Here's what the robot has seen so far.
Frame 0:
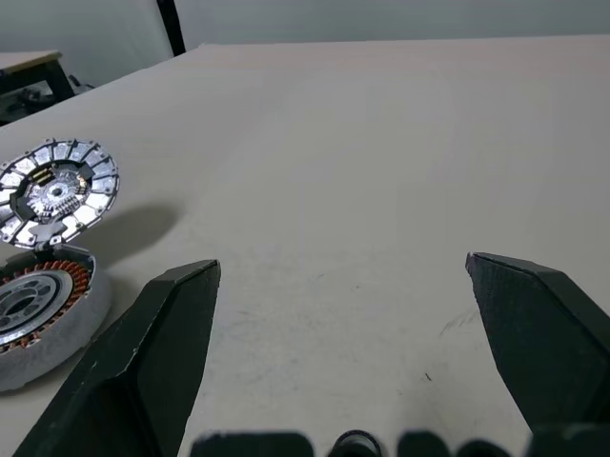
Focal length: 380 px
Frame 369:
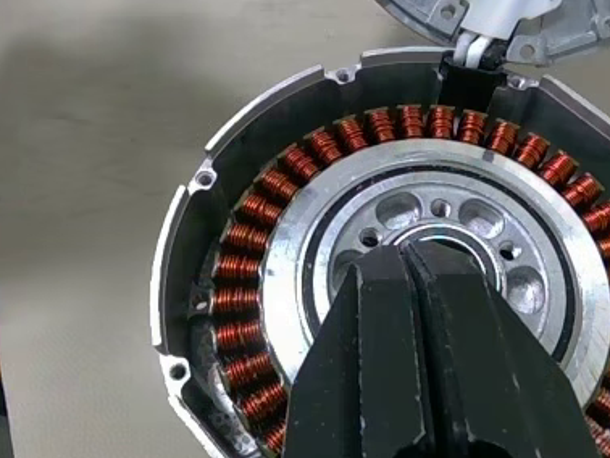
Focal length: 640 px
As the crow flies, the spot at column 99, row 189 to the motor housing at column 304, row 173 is 2.2 inches.
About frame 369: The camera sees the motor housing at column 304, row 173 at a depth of 4.6 inches.
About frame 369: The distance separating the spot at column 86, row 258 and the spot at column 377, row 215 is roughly 2.7 inches.
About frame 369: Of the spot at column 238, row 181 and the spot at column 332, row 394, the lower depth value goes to the spot at column 332, row 394.
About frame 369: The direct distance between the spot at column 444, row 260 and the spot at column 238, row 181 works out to 1.7 inches.
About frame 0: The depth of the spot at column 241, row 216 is 11.5 inches.
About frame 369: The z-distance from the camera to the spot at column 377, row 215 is 4.4 inches.
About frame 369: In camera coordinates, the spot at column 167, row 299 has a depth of 4.2 inches.
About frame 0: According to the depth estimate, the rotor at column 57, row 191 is 10.5 inches from the camera.
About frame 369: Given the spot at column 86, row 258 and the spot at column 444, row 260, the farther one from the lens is the spot at column 86, row 258.
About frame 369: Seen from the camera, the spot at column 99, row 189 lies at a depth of 5.8 inches.
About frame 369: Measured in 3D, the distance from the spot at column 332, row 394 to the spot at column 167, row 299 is 1.8 inches.
